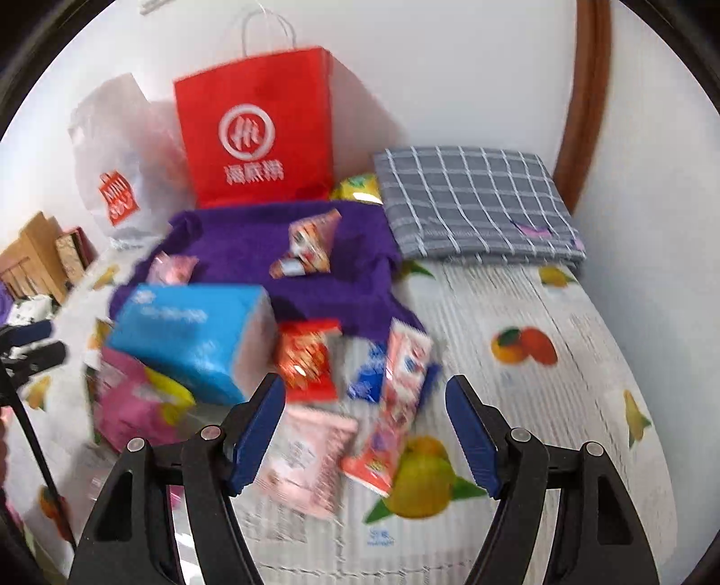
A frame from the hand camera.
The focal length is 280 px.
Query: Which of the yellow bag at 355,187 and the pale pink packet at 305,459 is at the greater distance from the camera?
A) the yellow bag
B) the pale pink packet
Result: A
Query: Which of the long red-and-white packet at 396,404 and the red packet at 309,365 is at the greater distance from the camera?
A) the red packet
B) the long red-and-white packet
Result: A
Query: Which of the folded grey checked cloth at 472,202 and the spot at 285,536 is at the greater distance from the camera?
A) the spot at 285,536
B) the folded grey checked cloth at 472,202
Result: B
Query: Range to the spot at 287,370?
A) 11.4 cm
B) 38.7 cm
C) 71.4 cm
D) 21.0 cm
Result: D
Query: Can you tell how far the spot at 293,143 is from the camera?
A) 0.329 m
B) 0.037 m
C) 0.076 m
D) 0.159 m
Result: A
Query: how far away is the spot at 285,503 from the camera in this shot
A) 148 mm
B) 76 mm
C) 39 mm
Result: A
